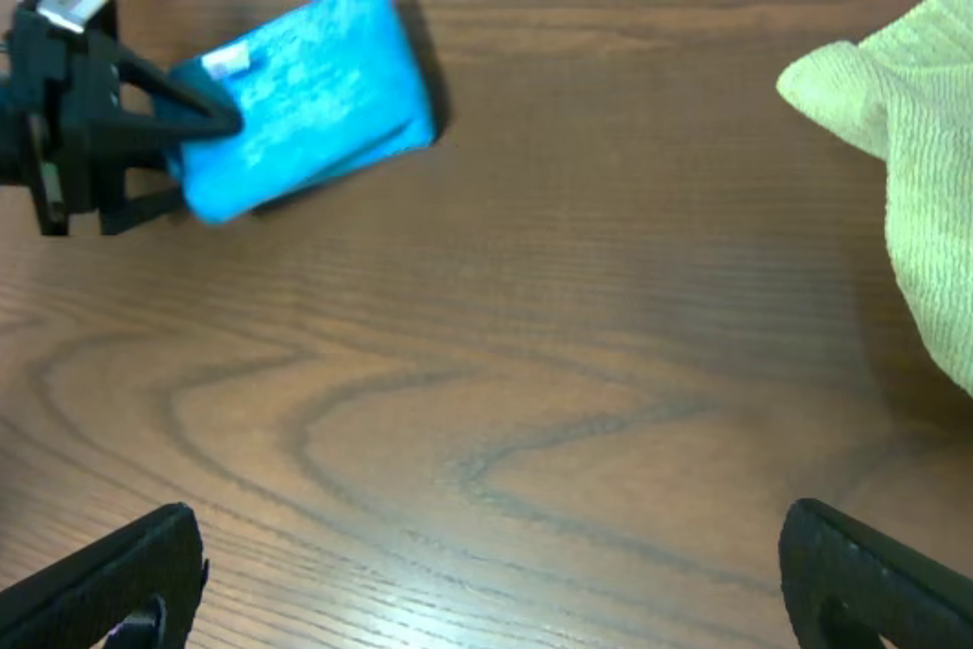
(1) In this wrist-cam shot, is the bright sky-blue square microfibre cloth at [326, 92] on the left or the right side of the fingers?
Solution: I'm going with left.
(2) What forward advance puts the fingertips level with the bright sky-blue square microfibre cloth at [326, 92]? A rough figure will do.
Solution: Something like 28 centimeters.
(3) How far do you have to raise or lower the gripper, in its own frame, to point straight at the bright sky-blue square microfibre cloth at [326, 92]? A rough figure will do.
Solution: The gripper should go 5 centimeters up.
